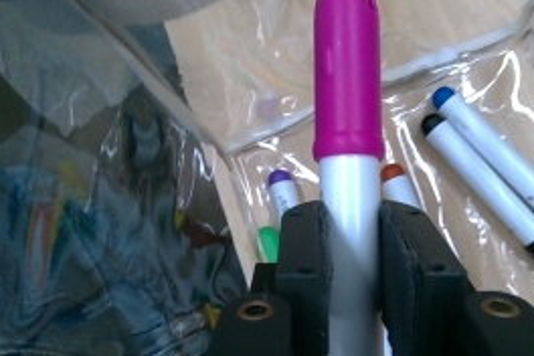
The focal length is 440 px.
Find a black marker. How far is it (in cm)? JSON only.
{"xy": [512, 211], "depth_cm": 23.4}
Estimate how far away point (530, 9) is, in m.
0.27
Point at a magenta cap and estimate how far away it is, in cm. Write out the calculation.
Location: (348, 63)
Edges: (313, 66), (378, 64)
Size in the image = √((378 - 313)² + (66 - 64)²) = 65 px
Physical size ≈ 1.7 cm
Depth = focal length × physical size / size in the image = 440 × 1.7 / 65 = 11.5 cm
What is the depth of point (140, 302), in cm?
29.6
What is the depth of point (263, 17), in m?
0.29
